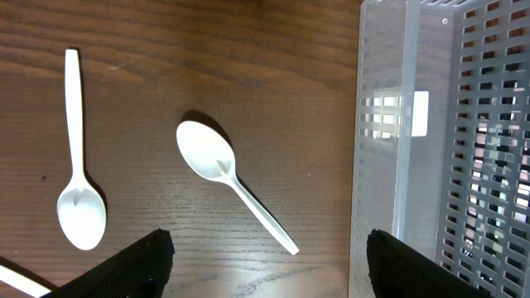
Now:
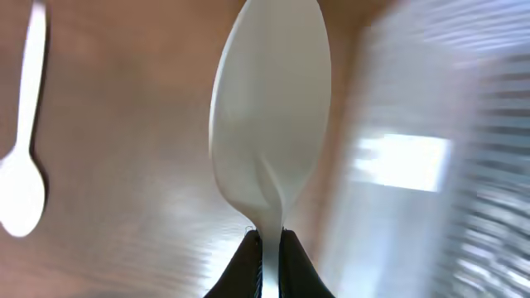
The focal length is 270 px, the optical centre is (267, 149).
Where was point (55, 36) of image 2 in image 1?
[89, 67]
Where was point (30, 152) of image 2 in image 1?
[85, 176]
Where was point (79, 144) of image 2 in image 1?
[127, 159]
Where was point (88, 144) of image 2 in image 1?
[135, 158]
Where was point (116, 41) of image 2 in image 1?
[144, 62]
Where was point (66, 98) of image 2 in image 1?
[108, 120]
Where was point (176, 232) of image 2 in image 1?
[226, 219]
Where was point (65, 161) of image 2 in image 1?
[117, 177]
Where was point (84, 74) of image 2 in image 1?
[121, 96]
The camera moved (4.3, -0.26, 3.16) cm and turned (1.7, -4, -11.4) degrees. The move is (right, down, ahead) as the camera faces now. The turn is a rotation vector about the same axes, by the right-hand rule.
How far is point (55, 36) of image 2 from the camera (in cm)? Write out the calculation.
Match in image 1: (89, 67)
Lens distortion: small
Without the rotation = (89, 67) rotated by (-1.7, 4, 11.4) degrees = (134, 49)
Shift in x = 134 - 55 = 79 px
Pixels from centre = 134 - 267 = -133 px
Depth = (focal length · move right - pixels from centre · move ahead) / shift = (270 · 4.3 - (-133) · 3.16) / 79 = (1161 - (-420.28)) / 79 = 1581.28 / 79 = 20.0 cm
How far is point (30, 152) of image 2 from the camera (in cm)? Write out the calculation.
Match in image 1: (85, 176)
Lens distortion: small
Without the rotation = (85, 176) rotated by (-1.7, 4, 11.4) degrees = (108, 150)
Shift in x = 108 - 30 = 78 px
Pixels from centre = 108 - 267 = -159 px
Depth = (focal length · move right - pixels from centre · move ahead) / shift = (270 · 4.3 - (-159) · 3.16) / 78 = (1161 - (-502.44)) / 78 = 1663.44 / 78 = 21.3 cm
